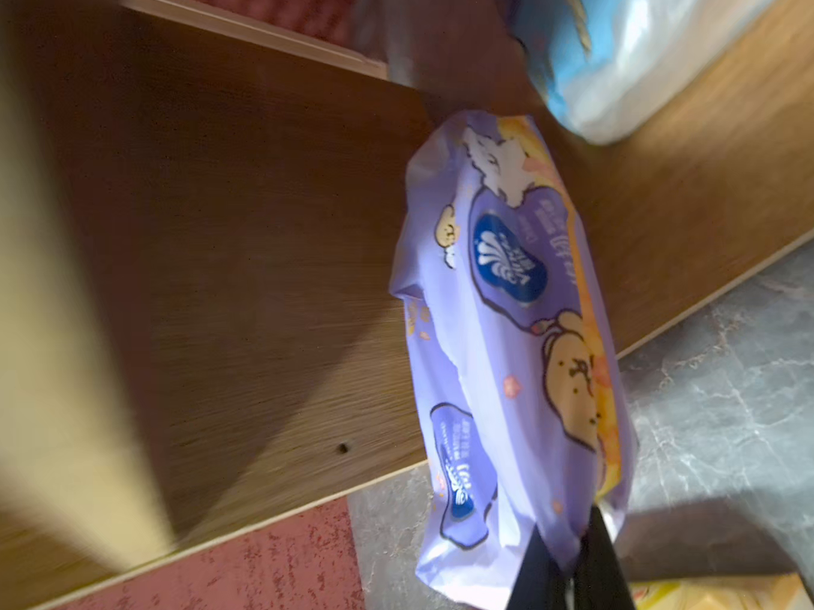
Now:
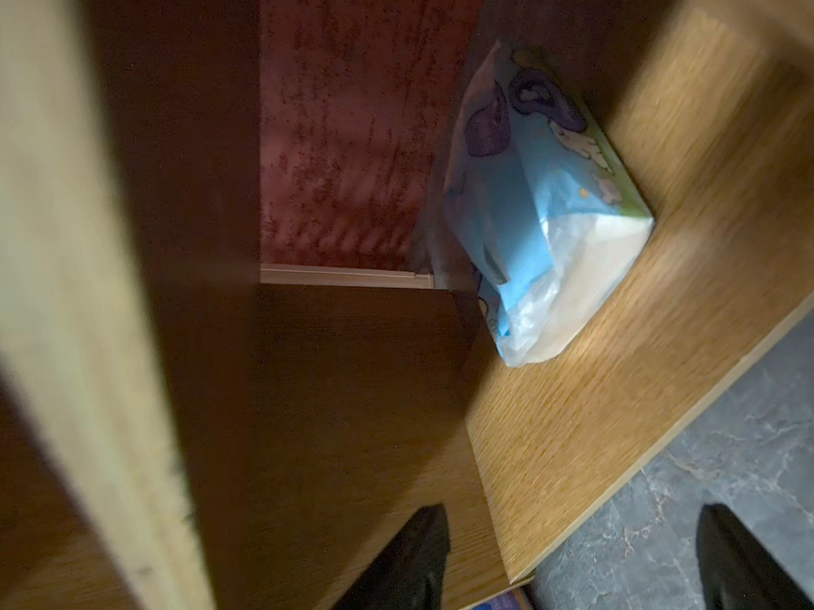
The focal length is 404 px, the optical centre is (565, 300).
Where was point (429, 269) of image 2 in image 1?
[382, 54]
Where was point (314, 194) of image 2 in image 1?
out of view
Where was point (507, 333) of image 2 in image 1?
[585, 65]
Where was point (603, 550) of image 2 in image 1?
[628, 382]
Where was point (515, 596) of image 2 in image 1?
hidden
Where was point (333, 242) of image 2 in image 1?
[236, 0]
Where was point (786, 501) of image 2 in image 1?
out of view
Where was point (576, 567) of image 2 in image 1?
hidden
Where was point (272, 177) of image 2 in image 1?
out of view
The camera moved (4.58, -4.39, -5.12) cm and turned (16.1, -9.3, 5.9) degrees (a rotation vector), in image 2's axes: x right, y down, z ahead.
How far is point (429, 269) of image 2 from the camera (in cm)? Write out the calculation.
Match in image 1: (382, 54)
Lens distortion: small, but non-square pixels can throw off triangulation
Depth by eye ≈ 49.0 cm
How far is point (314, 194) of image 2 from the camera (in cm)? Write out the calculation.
Match in image 1: out of view, so can't triangulate
Depth by eye ≈ 50.5 cm
